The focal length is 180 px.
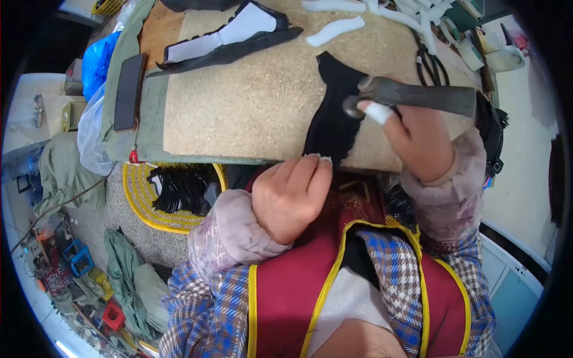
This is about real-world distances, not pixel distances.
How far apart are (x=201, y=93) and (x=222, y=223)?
200 millimetres

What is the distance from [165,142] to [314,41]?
0.293 meters

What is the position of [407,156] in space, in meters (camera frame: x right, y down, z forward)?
(0.108, -0.021, 0.132)

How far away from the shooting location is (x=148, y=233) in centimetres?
109.4

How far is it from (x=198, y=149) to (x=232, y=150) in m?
0.059

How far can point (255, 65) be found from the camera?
0.771 feet

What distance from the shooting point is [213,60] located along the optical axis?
0.209 m

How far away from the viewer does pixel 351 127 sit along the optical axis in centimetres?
23.0

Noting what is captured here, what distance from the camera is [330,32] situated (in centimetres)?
21.6

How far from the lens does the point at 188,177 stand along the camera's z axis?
849 mm

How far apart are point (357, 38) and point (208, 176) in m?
0.789

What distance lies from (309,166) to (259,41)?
0.641ft

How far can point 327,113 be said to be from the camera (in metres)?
0.243

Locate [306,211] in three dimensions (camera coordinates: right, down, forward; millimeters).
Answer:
(21, 27, 161)

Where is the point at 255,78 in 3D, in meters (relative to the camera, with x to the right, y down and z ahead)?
(-0.042, -0.152, 0.241)

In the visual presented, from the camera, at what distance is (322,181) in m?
0.176

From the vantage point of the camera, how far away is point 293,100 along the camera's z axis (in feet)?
0.824
